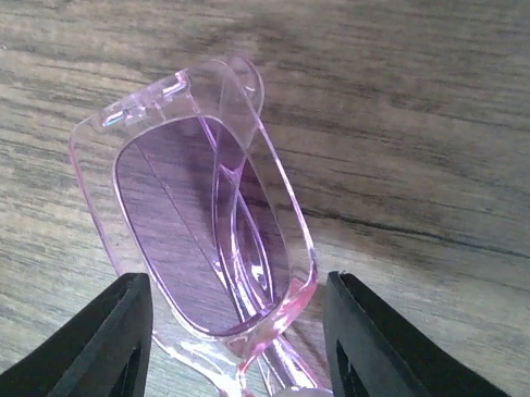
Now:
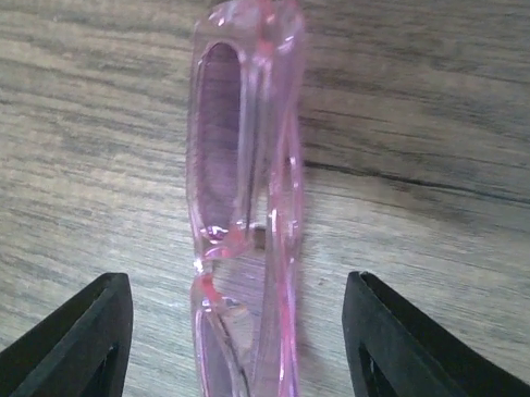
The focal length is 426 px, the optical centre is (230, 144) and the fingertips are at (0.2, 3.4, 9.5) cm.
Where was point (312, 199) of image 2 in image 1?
[270, 242]
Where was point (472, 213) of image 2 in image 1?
[437, 260]
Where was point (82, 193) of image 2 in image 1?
[35, 227]
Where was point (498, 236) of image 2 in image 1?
[466, 285]
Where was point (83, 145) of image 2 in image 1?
[35, 178]
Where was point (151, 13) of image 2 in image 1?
[102, 43]
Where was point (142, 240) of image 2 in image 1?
[96, 279]
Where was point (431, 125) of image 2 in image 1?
[392, 166]
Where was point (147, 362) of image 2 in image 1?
out of view
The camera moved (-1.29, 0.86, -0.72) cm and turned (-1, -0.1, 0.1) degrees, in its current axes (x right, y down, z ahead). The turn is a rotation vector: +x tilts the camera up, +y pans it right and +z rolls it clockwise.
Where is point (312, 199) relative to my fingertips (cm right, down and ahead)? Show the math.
In image 1: (270, 242)
Lens distortion: small
Without the rotation = (270, 242) rotated by (1, 0.1, -0.1) degrees = (271, 234)
Parallax in x = 271 - 312 = -41 px
Pixels from centre = 271 - 230 = 41 px
Depth = (focal length · move right - pixels from centre · move ahead) / parallax = (426 · (-1.29) - 41 · (-0.72)) / (-41) = (-549.54 - (-29.52)) / (-41) = -520.02 / (-41) = 12.7 cm
Right of the camera = (x - centre x) · depth / focal length = (312 - 230) · 12.7 / 426 = 2.4 cm
Down from the camera = (y - centre y) · depth / focal length = (199 - 144) · 12.7 / 426 = 1.6 cm
From the fingertips = (right, down, depth) - fingertips = (2.4, 1.6, 12.7) - (0.2, 3.4, 9.5) = (2.2, -1.8, 3.2) cm
Between the fingers? no
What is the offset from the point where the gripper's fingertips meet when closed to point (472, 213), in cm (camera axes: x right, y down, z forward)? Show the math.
In image 1: (437, 260)
Lens distortion: small
Without the rotation = (437, 260) rotated by (1, 0.1, -0.1) degrees = (437, 252)
Parallax in y = 252 - 213 = 39 px
Pixels from centre = 252 - 144 = 108 px
Depth = (focal length · move down - pixels from centre · move ahead) / parallax = (426 · 0.86 - 108 · (-0.72)) / 39 = (366.36 - (-77.76)) / 39 = 444.12 / 39 = 11.4 cm
Right of the camera = (x - centre x) · depth / focal length = (472 - 230) · 11.4 / 426 = 6.5 cm
Down from the camera = (y - centre y) · depth / focal length = (213 - 144) · 11.4 / 426 = 1.8 cm
From the fingertips = (right, down, depth) - fingertips = (6.5, 1.8, 11.4) - (0.2, 3.4, 9.5) = (6.3, -1.6, 1.9) cm
Between the fingers? no
